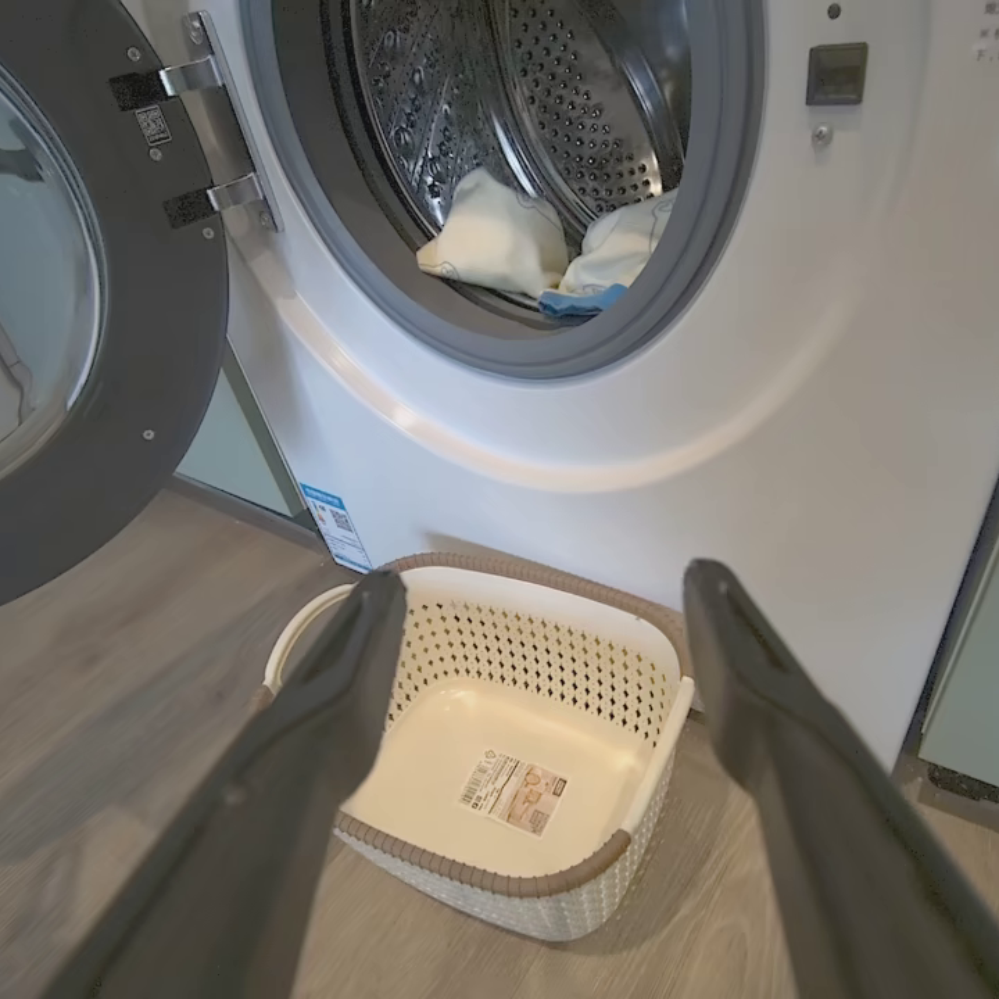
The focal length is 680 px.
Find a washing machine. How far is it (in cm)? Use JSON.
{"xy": [114, 185], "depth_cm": 41.9}
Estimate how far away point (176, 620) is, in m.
0.820
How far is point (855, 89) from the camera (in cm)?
26.5
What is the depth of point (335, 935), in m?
0.502
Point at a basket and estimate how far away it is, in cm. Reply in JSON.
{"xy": [502, 809], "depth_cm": 55.1}
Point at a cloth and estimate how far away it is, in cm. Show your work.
Pixel: (497, 247)
Opposite edges: (448, 217), (558, 279)
Apparent size = √((558 − 448)² + (279 − 217)²) = 126 px
Actual size ≈ 9.5 cm
Distance = focal length × actual size / apparent size = 680 × 9.5 / 126 = 51.3 cm
